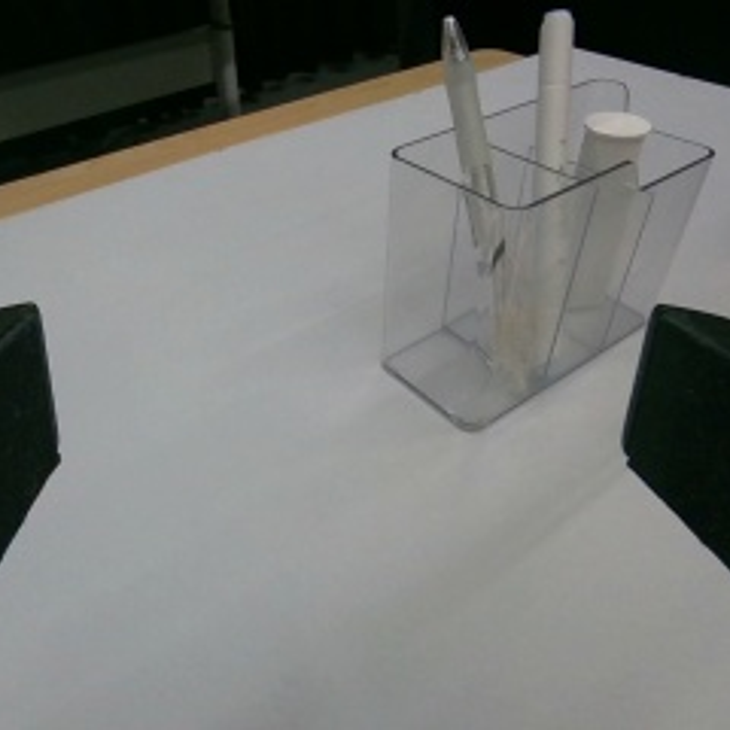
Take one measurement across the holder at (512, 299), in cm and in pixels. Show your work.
Actual span: about 14.7 cm
Edges: (385, 322), (675, 138)
Span in the image = sqrt((675 - 385)^2 + (322 - 138)^2) = 343 px
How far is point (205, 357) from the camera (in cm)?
32.0
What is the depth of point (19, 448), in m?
0.08
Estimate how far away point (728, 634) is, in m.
0.20
